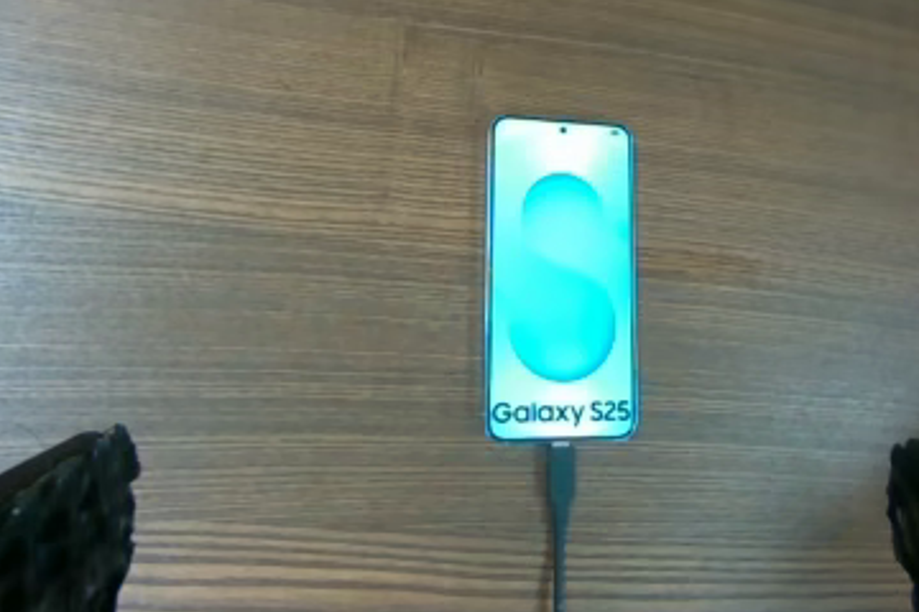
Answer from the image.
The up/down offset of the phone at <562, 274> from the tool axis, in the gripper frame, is 5.1 inches down.
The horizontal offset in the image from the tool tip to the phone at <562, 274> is 0.6 inches right.
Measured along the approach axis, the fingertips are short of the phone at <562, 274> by 10.0 inches.
